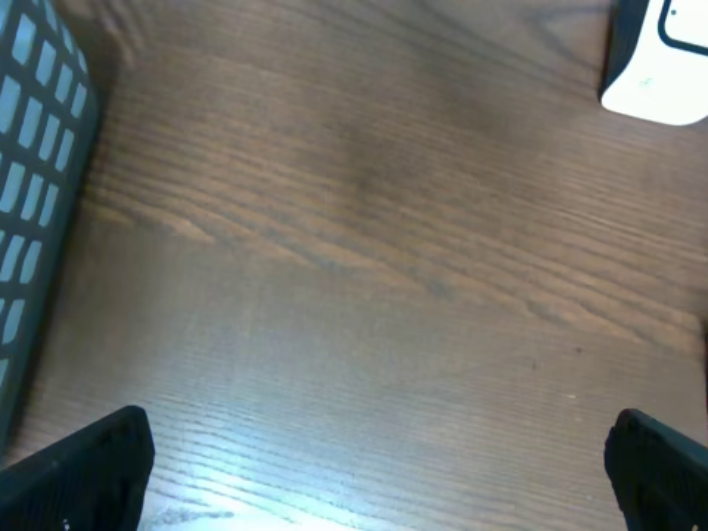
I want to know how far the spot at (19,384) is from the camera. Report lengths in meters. 0.336 m
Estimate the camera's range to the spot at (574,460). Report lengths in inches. 14.0 in
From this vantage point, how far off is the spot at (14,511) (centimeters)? 6.5 cm
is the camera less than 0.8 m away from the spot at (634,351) yes
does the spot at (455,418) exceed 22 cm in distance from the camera yes
